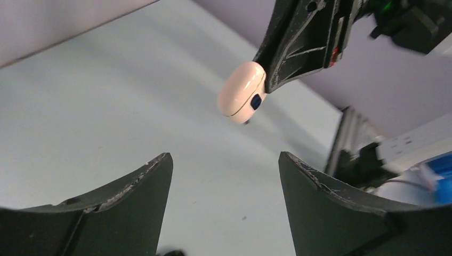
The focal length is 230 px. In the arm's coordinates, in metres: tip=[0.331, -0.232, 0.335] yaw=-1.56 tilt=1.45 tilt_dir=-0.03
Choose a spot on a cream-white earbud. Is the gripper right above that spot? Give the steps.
Cream-white earbud: at (242, 95)
Where the gripper would land: (160, 232)
Offset right in the image ≈ 0.017 m
Offset up in the image ≈ 0.062 m
Image right, in the arm's axes = (cos(yaw), sin(yaw)) = (cos(-1.56), sin(-1.56)) = (0.011, -1.000)
Image up, in the arm's axes = (-sin(yaw), cos(yaw)) = (1.000, 0.011)
Move = offset right · image right + offset up · image up = 0.017 · (0.011, -1.000) + 0.062 · (1.000, 0.011) = (0.062, -0.016) m
New position = tip + move = (0.331, -0.232) + (0.062, -0.016) = (0.393, -0.248) m
Length of the move = √(0.062² + (-0.016)²) = 0.064 m
Lined up (within 0.02 m)? 0.064 ≥ 0.02, so no
